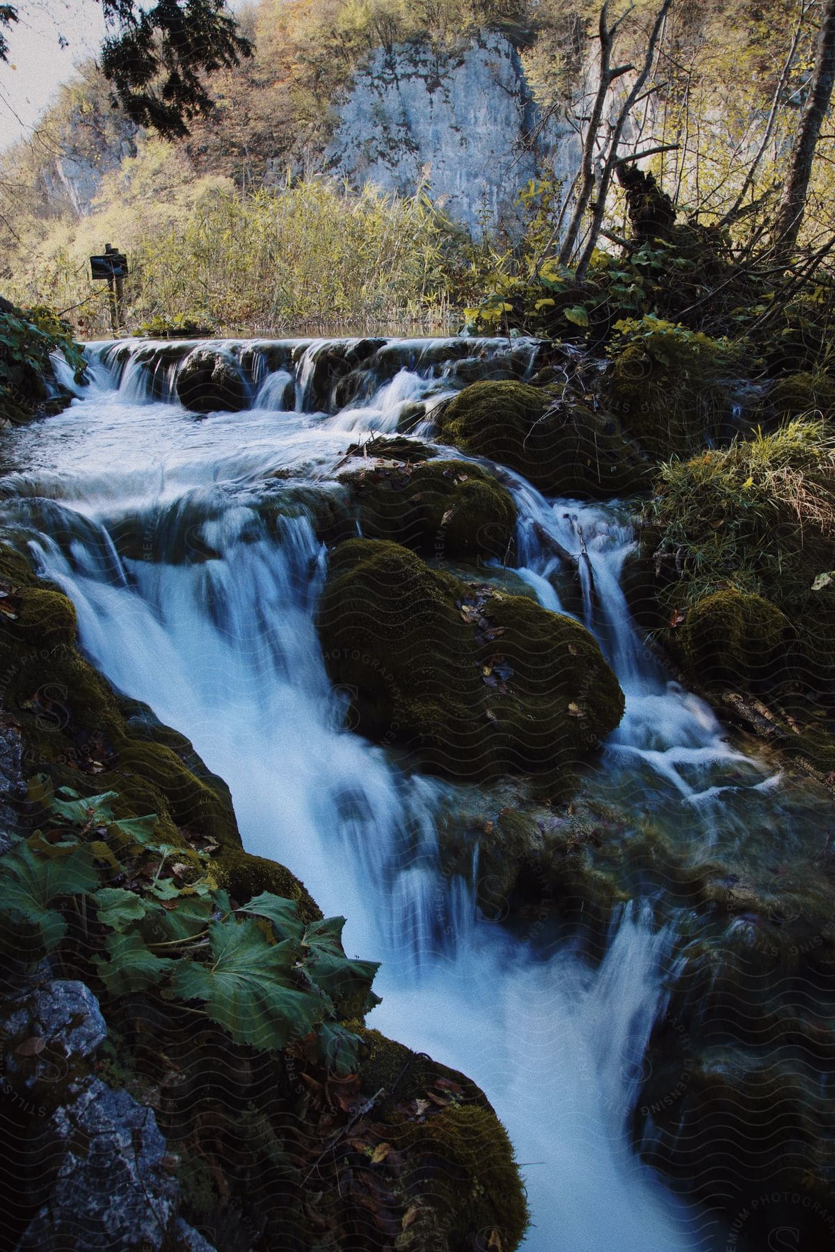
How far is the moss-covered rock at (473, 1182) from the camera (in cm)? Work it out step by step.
Edges: (451, 1104), (494, 1251)
Real size ≈ 38.1 cm
Apparent size = √((494 - 451)² + (1251 - 1104)²) = 153 px
Focal length ≈ 760 px
Distance = focal length · real size / apparent size = 760 · 38.1 / 153 = 189.3 cm
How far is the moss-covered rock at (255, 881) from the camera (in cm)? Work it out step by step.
Edges: (208, 872), (315, 901)
Real size ≈ 34.2 cm
Apparent size = √((315 - 208)² + (901 - 872)²) = 111 px
Distance = focal length · real size / apparent size = 760 · 34.2 / 111 = 234.2 cm
